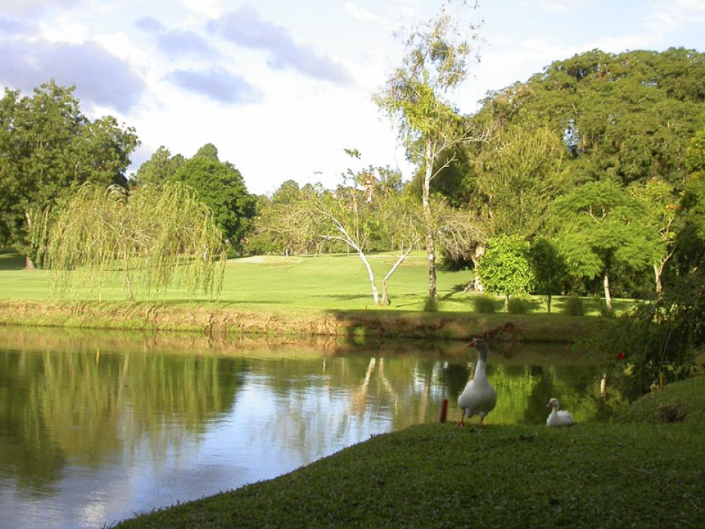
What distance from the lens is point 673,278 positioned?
12286 millimetres

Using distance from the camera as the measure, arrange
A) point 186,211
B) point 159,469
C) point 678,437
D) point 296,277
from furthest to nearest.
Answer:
point 296,277 > point 186,211 > point 159,469 > point 678,437

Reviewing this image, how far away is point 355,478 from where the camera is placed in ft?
31.6

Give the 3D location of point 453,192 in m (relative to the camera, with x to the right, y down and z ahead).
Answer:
(5.76, -4.13, 49.28)

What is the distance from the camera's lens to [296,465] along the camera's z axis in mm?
14551

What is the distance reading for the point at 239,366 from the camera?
2642 centimetres

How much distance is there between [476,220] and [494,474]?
38154 millimetres

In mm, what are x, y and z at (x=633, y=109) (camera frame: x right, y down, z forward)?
(17047, -9426, 52822)

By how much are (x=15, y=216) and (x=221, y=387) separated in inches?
2007

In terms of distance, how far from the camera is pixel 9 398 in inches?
797

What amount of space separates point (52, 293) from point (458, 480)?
3402 cm

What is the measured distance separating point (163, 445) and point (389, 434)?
16.8ft

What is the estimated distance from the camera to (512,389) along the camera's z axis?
2344 cm

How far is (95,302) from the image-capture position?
118 ft

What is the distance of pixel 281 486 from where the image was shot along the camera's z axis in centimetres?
983

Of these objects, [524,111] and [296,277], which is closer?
[524,111]

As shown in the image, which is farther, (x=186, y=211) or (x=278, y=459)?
(x=186, y=211)

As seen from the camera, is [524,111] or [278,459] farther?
[524,111]

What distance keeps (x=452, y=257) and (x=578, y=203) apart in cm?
941

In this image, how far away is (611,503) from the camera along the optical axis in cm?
847

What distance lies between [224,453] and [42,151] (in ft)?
186

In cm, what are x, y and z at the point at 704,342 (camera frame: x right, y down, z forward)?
(625, 139, 1548)

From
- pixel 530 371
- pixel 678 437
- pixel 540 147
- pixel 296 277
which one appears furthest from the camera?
pixel 296 277
